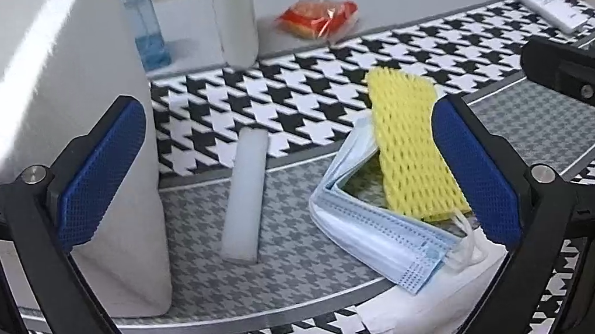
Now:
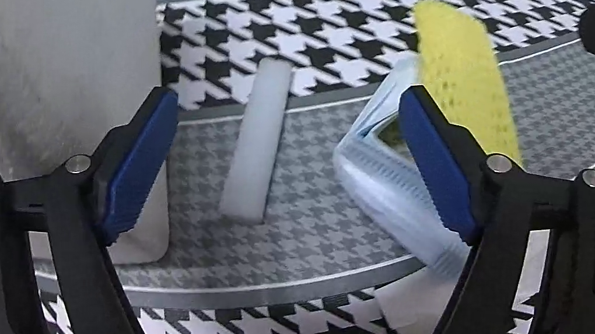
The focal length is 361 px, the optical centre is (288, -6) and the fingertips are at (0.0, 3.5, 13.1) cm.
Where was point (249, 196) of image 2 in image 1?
[244, 242]
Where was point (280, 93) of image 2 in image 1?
[259, 156]
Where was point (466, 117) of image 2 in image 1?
[417, 163]
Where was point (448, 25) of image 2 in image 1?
[396, 88]
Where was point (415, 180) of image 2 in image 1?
[376, 219]
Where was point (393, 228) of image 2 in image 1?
[365, 257]
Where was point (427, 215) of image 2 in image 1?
[391, 244]
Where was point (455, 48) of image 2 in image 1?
[402, 107]
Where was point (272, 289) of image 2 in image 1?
[271, 314]
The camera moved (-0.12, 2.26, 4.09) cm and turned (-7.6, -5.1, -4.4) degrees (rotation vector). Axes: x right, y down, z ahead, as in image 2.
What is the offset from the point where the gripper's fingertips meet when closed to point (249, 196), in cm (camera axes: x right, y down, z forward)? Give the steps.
Same point in image 1: (244, 242)
Lens distortion: too large to triangulate
Depth ≈ 15.9 cm
Right of the camera ≈ -1.9 cm
Down from the camera ≈ 10.1 cm
Offset = (right, down, depth) - fingertips = (-1.9, 10.1, 15.9) - (0.0, 3.5, 13.1) = (-1.9, 6.6, 2.8) cm
Between the fingers? no
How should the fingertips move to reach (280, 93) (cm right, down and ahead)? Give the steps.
Same point in image 1: (259, 156)
Lens distortion: too large to triangulate
Depth ≈ 21.4 cm
Right of the camera = (x - centre x) * depth / focal length = (280 - 288) * 21.4 / 361 = -0.5 cm
Down from the camera = (y - centre y) * depth / focal length = (93 - (-6)) * 21.4 / 361 = 5.9 cm
Offset = (right, down, depth) - fingertips = (-0.5, 5.9, 21.4) - (0.0, 3.5, 13.1) = (-0.5, 2.4, 8.3) cm
Between the fingers? no
